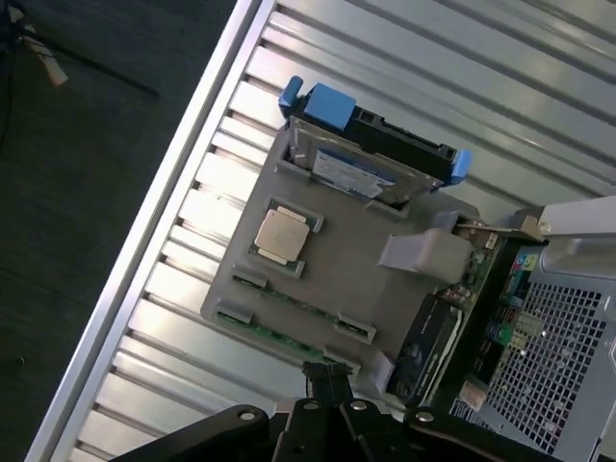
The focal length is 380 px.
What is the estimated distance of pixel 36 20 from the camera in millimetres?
1246

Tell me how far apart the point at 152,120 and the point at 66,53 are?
0.32 metres

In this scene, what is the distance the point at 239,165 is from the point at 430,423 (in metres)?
0.33

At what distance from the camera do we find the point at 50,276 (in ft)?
3.93

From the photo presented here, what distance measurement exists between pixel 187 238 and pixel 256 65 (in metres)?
0.19

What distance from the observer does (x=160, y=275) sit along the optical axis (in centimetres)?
37.4

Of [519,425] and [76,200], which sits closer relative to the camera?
[519,425]

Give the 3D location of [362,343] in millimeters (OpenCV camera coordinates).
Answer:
(53, 104, 367)

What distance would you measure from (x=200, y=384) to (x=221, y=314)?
84 millimetres

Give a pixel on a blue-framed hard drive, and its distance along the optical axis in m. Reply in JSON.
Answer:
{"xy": [375, 160], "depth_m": 0.233}

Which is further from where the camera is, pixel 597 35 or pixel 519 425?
pixel 597 35

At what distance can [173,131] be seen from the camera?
122.2 cm

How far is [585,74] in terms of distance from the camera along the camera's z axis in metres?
0.39

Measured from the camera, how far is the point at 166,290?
1.226ft

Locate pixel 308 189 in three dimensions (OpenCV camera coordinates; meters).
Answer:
(0.001, -0.045, 0.371)

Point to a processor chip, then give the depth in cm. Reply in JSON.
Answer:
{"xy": [282, 234], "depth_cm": 35.6}

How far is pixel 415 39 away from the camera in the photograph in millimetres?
390

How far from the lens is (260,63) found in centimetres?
38.2

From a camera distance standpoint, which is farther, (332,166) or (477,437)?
(332,166)
